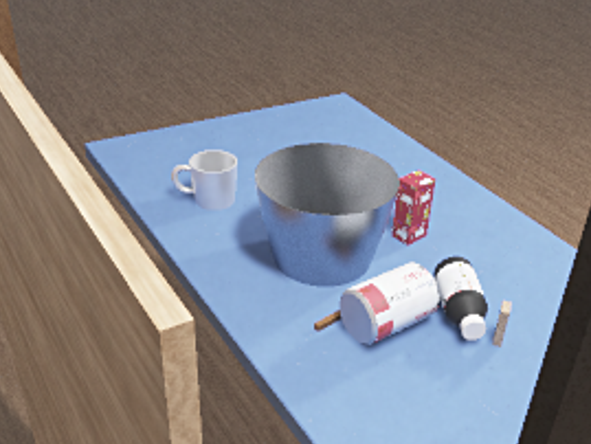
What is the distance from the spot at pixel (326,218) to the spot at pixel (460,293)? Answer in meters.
0.196
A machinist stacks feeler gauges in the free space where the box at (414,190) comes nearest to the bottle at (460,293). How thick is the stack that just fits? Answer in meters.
0.104
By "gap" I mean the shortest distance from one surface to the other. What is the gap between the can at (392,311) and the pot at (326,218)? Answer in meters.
0.048
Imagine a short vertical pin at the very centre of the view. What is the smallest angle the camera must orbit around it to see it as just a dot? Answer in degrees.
57
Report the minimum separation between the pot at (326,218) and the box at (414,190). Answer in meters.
0.029
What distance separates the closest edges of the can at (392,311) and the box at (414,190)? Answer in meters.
0.124
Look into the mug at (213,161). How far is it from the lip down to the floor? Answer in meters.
0.062
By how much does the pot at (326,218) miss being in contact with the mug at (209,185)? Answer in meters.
0.098
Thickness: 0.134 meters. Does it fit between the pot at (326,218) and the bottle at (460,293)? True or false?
false
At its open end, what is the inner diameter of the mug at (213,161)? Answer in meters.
0.065
